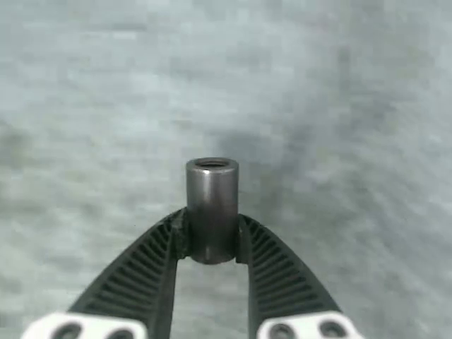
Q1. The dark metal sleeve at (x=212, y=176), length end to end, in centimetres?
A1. ~3.7 centimetres

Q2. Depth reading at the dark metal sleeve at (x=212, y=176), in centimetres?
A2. ~10.7 centimetres

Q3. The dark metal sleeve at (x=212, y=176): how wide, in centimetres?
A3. ~1.8 centimetres

